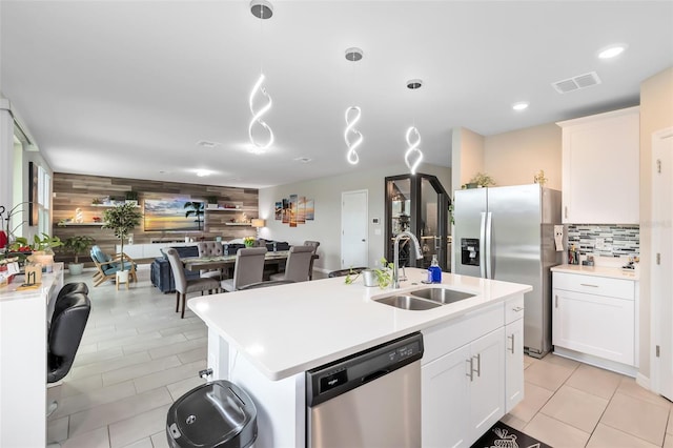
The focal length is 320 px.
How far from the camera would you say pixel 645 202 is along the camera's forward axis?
2627 mm

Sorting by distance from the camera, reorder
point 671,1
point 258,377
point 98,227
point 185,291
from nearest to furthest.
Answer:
point 258,377 → point 671,1 → point 185,291 → point 98,227

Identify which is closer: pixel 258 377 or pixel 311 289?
pixel 258 377

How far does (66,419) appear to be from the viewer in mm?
2154

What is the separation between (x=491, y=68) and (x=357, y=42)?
114cm

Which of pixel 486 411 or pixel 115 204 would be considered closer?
pixel 486 411

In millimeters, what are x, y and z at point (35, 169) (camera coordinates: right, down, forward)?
(-4393, -790, 4656)

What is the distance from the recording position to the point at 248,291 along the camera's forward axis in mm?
2045

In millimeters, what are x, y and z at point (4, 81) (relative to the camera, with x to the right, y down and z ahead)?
(-2813, -1208, 2707)

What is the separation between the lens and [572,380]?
272 cm

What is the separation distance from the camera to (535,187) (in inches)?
125

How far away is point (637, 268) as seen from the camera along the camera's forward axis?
9.55 ft

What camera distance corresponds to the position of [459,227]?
3791 mm

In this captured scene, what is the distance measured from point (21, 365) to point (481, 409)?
2.52 m

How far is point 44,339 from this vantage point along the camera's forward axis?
5.67ft

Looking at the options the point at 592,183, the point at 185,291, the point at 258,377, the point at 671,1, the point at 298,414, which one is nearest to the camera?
the point at 298,414

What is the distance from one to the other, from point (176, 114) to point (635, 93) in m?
4.55

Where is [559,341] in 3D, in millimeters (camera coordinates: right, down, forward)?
(2210, 1160, 3158)

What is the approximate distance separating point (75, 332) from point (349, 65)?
8.48 feet

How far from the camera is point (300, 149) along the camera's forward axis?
5.21 m

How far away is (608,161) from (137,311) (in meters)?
5.96

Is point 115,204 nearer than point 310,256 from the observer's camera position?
No

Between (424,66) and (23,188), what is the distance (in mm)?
4960
